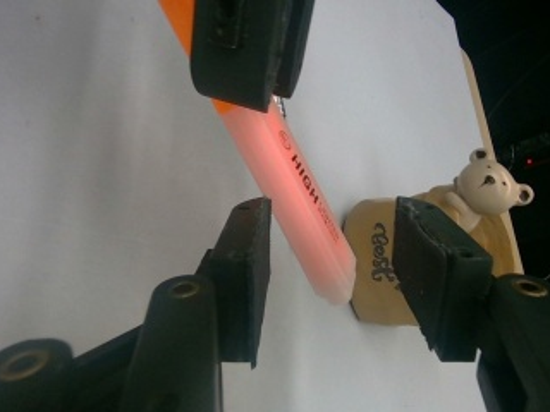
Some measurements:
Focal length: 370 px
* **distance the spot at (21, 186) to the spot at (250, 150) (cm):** 8.5
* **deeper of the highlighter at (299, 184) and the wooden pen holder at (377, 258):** wooden pen holder
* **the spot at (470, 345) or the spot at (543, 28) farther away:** spot at (543, 28)
